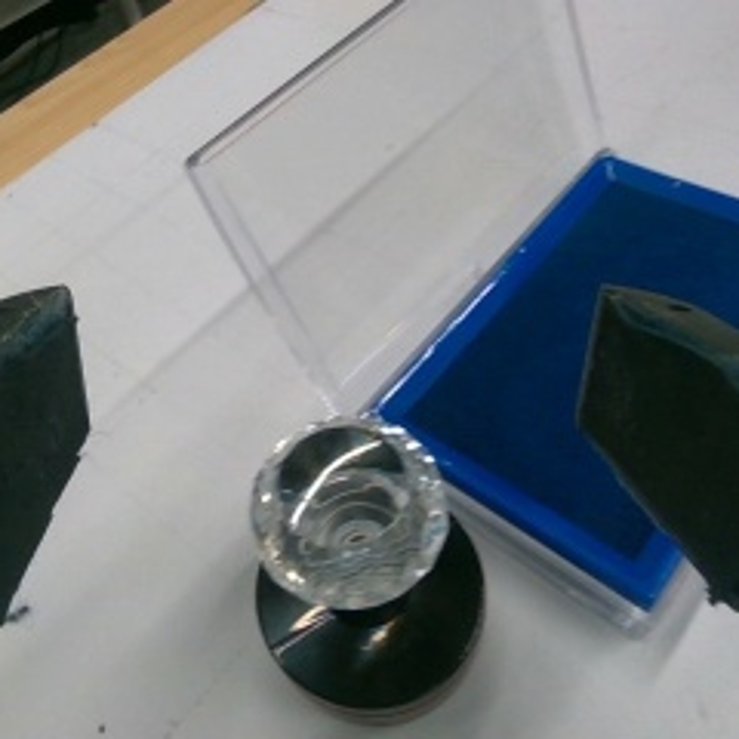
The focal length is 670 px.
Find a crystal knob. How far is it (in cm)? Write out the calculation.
Position in the image: (349, 509)
Endpoints: (254, 514), (448, 514)
Size in pixels = 448 - 254 = 194 px
Physical size ≈ 3.3 cm
Depth = focal length * physical size / size in pixels = 670 * 3.3 / 194 = 11.4 cm
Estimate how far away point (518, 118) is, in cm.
21.9
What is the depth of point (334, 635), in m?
0.144
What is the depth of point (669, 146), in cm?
25.0
